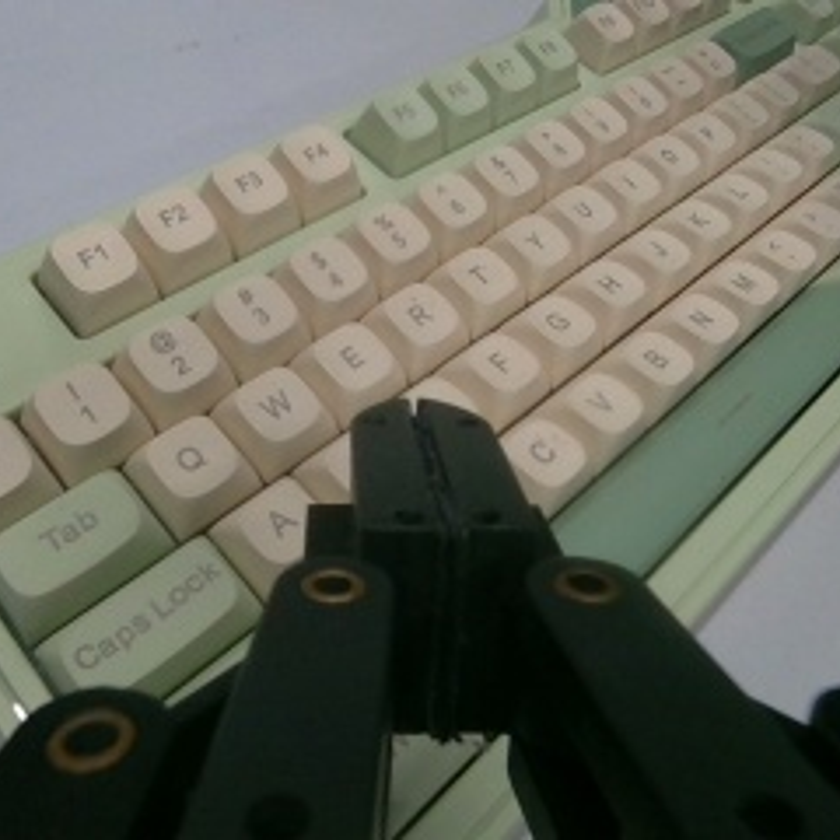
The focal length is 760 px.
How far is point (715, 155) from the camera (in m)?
0.20
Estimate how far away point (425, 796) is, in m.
0.10
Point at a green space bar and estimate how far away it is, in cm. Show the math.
Location: (649, 498)
Endpoints: (691, 392), (750, 456)
Apparent size = sqrt((750 - 691)^2 + (456 - 392)^2) = 87 px
True size: about 1.7 cm
Distance = focal length * true size / apparent size = 760 * 1.7 / 87 = 14.9 cm
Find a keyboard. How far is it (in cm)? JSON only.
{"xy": [638, 236], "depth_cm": 18.0}
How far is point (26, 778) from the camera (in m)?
0.06
